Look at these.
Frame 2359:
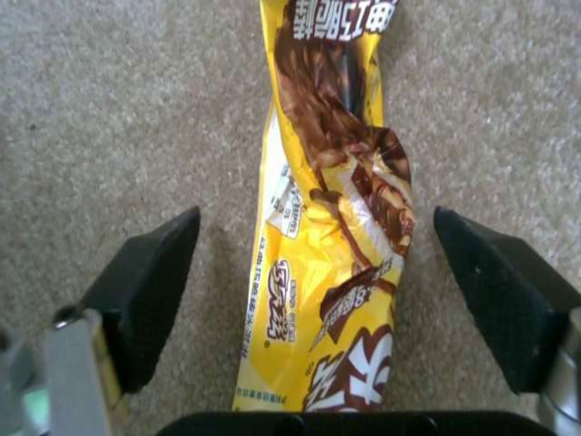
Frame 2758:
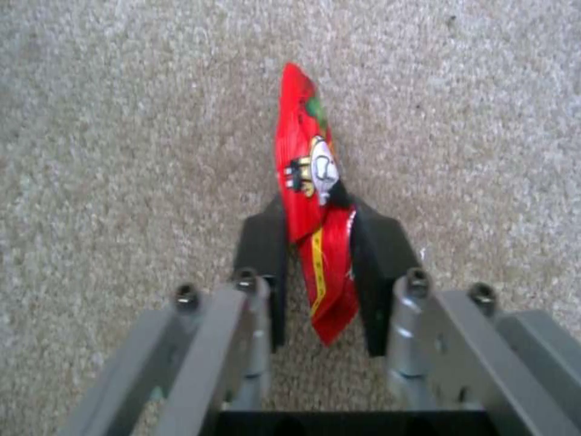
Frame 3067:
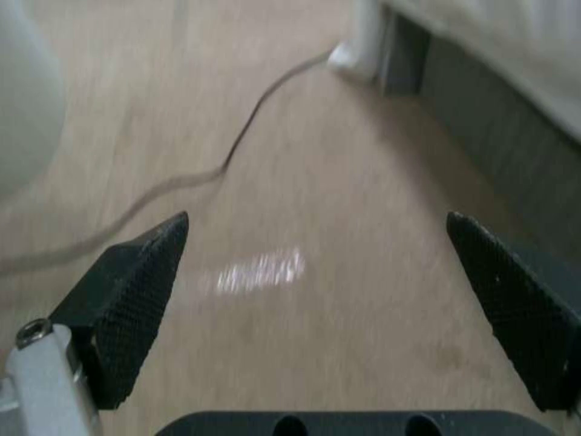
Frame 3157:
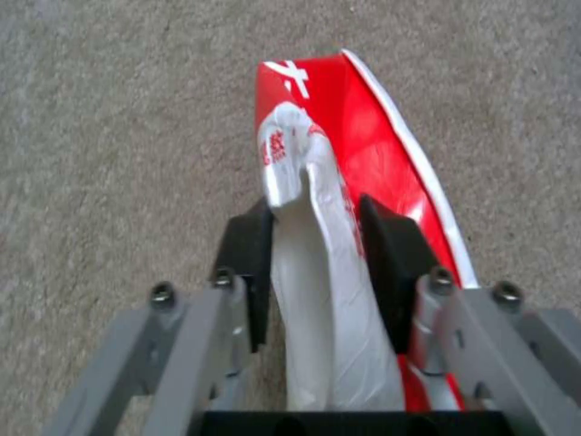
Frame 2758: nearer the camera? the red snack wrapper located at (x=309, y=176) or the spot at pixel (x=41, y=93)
The red snack wrapper located at (x=309, y=176)

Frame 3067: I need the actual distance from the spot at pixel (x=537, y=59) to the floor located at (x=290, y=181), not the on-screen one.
40.2 cm

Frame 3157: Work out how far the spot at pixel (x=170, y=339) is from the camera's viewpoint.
7.5 cm

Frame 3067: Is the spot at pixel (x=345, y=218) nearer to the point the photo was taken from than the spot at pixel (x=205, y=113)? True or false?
True

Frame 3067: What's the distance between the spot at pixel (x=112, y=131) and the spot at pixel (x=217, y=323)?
47.0 cm

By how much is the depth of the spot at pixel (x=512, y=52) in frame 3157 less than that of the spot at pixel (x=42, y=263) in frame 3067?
34.1 cm

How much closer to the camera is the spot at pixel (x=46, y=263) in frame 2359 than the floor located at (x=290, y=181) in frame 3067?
46.2 cm

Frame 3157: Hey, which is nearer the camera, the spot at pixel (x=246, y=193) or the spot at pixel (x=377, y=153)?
The spot at pixel (x=377, y=153)

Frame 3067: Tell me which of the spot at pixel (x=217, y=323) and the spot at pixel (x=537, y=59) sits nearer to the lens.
The spot at pixel (x=537, y=59)

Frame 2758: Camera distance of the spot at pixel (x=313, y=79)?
13.4 cm

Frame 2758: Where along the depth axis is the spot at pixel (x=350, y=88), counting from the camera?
13.4 cm

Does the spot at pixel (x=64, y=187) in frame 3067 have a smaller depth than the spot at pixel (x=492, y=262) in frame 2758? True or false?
False

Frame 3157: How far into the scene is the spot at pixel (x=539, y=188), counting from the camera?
13.9 cm

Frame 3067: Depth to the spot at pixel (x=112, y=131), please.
68.2 cm

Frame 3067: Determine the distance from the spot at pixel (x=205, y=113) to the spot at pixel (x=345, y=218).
40.6 cm

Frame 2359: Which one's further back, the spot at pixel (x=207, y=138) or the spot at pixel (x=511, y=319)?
The spot at pixel (x=207, y=138)

